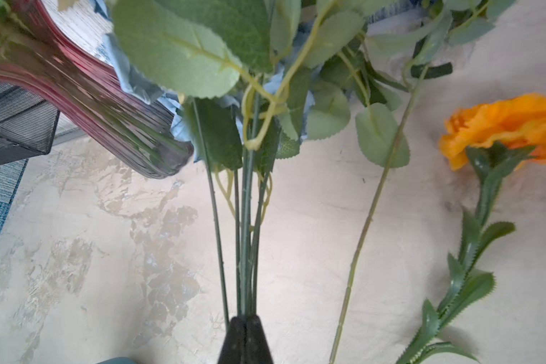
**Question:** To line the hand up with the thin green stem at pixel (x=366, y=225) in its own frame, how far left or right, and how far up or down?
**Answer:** 10.7cm right and 3.0cm down

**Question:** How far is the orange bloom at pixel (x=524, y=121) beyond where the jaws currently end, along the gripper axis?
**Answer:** 9.2cm

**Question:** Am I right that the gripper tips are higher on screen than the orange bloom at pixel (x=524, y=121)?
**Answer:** no

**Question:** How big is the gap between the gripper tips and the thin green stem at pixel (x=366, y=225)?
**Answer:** 16.2cm

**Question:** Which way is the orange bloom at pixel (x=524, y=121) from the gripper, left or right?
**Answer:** right

